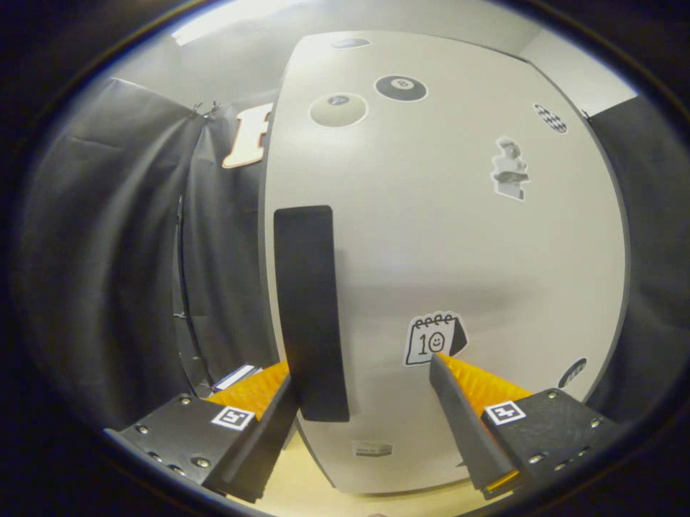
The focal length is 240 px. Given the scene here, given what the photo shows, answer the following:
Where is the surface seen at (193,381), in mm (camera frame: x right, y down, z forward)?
(-635, 551, 677)

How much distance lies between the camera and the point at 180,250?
713 millimetres

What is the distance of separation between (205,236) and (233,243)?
12.8 centimetres

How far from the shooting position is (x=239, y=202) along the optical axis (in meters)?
0.702

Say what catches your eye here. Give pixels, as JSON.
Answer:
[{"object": "dark vertical handle", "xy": [309, 312]}, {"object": "calendar", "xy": [435, 339]}, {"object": "pale cabinet door", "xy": [451, 237]}]

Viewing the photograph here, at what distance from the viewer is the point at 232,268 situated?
27.71 inches

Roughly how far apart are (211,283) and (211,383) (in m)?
0.475

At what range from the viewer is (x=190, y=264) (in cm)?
71.8

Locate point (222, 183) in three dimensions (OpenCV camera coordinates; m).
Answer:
(-0.435, -0.302, 0.710)

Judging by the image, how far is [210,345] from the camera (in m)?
0.712

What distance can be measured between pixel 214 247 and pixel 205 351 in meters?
0.448

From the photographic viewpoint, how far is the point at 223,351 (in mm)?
708

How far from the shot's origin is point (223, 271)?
0.707 meters

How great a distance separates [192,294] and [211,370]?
348mm

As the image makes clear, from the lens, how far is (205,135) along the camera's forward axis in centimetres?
72.5
